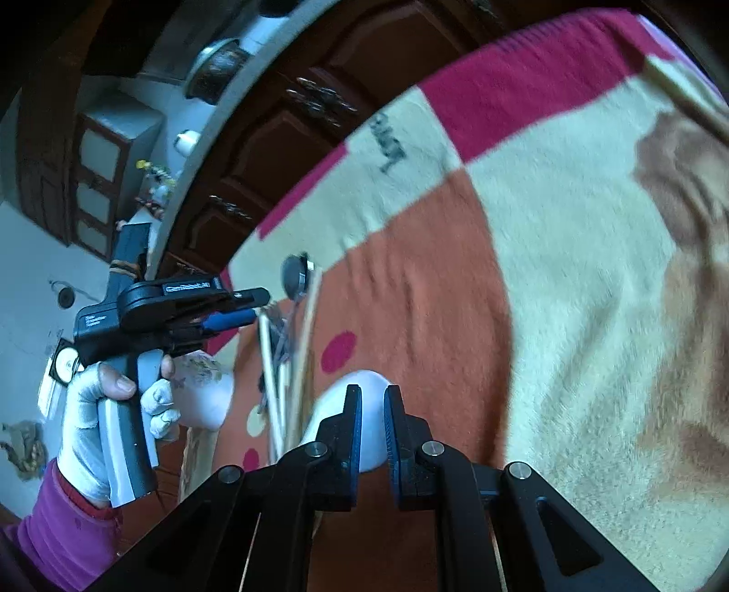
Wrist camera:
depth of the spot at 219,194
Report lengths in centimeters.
67.5 cm.

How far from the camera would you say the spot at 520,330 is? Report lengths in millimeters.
The depth is 104 mm.

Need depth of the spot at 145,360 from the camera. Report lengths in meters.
It's 0.157 m away.

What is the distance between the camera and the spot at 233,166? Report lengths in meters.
0.603 m from the camera.

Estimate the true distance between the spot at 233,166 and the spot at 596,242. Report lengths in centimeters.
About 78.7 cm, straight-line.

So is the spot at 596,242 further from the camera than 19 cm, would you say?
nope

